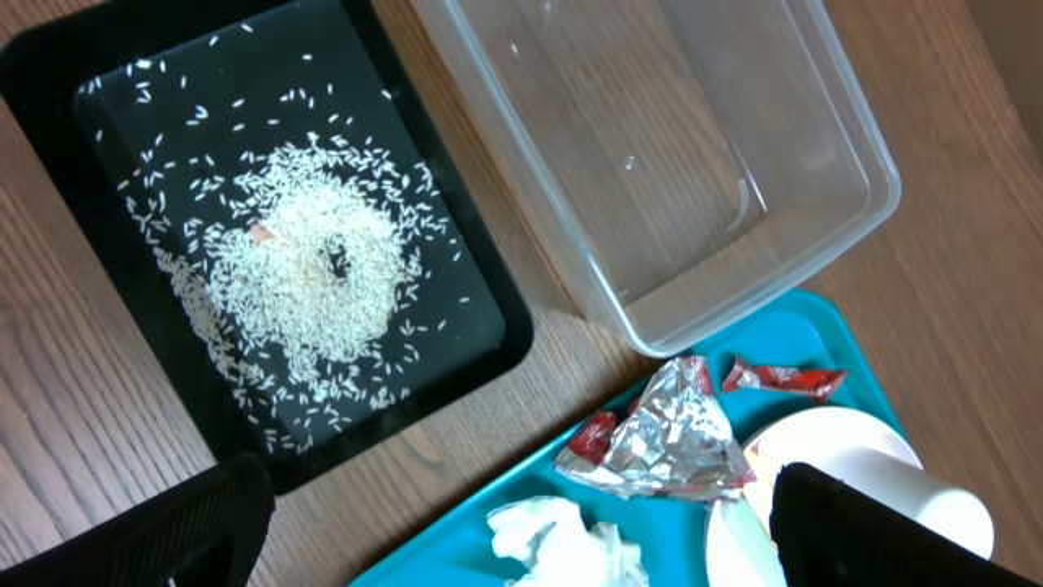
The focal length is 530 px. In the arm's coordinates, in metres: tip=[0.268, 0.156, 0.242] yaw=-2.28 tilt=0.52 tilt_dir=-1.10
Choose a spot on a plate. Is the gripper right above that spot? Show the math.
Plate: pixel (820, 432)
Where the gripper would land: (436, 356)
Offset right in the image ≈ 0.266 m
Offset up in the image ≈ -0.054 m
Image right, in the arm's axes = (cos(yaw), sin(yaw)) = (cos(-2.28), sin(-2.28)) = (-0.651, -0.759)
Image up, in the arm's axes = (-sin(yaw), cos(yaw)) = (0.759, -0.651)
Move = offset right × image right + offset up × image up = 0.266 × (-0.651, -0.759) + (-0.054) × (0.759, -0.651) = (-0.214, -0.167) m
Target = tip + move = (0.268, 0.156) + (-0.214, -0.167) = (0.054, -0.011) m
Length of the move = √((-0.214)² + (-0.167)²) = 0.271 m
Lined up (within 0.02 m)? 0.271 ≥ 0.02, so no
